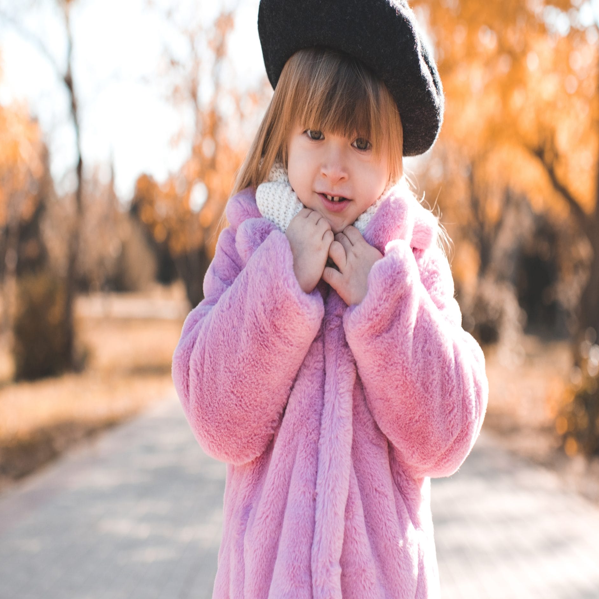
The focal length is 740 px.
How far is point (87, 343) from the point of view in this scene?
12877 mm

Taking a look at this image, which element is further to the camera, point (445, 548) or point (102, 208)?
point (102, 208)

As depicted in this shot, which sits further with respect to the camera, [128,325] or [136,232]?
[136,232]

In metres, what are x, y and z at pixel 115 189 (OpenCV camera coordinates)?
(-5.26, -3.12, 21.50)

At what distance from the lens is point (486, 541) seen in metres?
4.78

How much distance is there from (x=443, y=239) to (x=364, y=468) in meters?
0.67

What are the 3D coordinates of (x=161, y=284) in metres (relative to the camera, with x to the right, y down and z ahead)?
(-8.32, -0.91, 45.26)

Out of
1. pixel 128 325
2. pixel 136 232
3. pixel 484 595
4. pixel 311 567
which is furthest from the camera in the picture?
pixel 136 232

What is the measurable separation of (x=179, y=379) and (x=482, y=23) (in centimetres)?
763

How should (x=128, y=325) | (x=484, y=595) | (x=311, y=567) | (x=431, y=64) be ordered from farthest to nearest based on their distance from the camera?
1. (x=128, y=325)
2. (x=484, y=595)
3. (x=431, y=64)
4. (x=311, y=567)

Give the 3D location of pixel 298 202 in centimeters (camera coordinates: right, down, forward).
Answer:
(0, -20, 151)

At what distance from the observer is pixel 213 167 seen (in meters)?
12.6

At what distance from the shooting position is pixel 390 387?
1.33 metres

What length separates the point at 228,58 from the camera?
12.7 metres

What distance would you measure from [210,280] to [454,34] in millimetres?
7770

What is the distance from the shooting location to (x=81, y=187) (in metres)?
12.3

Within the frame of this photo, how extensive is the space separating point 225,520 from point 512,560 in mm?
3472

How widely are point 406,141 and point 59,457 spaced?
20.7 feet

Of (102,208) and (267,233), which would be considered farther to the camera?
(102,208)

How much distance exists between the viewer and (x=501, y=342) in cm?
1536

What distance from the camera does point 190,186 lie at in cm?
1260

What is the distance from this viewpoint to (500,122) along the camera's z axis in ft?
28.2

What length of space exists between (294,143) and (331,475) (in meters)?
0.66
